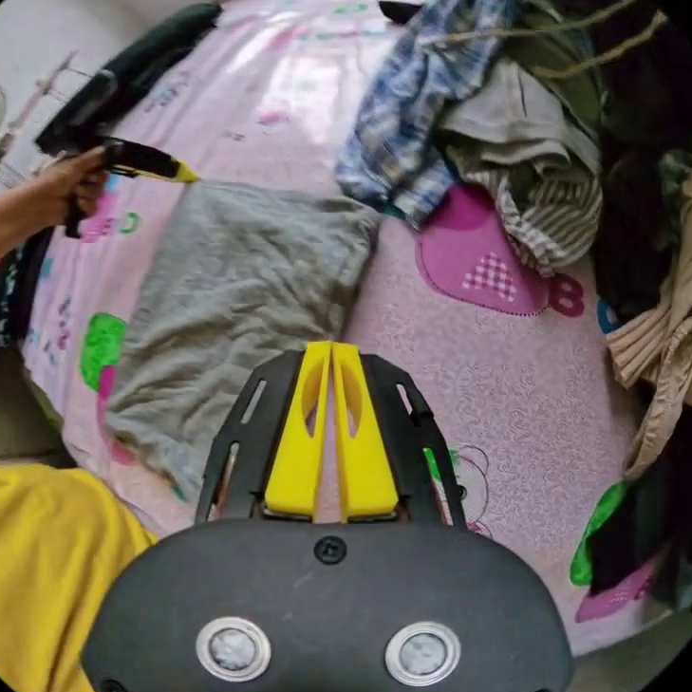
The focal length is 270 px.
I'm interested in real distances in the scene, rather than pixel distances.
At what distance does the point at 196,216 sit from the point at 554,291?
0.400 meters

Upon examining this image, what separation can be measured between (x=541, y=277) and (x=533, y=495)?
204 mm

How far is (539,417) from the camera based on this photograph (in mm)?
201

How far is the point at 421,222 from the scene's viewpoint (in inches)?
9.17

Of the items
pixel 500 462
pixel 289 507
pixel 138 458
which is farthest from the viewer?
pixel 138 458

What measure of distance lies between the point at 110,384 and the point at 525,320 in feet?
1.729

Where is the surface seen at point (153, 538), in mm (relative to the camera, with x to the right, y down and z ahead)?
(-264, 273, 252)

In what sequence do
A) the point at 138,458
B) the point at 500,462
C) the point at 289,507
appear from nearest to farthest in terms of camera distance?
the point at 289,507
the point at 500,462
the point at 138,458

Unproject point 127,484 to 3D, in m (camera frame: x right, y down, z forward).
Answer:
(-0.305, 0.199, 0.267)

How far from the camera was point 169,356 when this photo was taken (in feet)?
0.849

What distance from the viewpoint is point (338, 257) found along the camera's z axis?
22.7cm

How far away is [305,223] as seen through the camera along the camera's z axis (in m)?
0.247

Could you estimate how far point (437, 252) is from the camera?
23.4cm

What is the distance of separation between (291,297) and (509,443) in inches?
9.26

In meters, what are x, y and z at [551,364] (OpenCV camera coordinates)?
(0.188, 0.016, 0.204)

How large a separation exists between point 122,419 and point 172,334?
13.6 cm

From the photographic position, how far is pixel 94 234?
0.370 metres

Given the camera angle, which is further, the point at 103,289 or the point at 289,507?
the point at 103,289

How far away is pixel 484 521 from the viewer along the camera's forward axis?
0.645 feet

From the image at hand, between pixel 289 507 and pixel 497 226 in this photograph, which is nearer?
pixel 289 507

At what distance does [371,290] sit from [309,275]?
5.8cm

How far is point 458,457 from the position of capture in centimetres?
21.2

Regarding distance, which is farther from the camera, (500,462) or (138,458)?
(138,458)
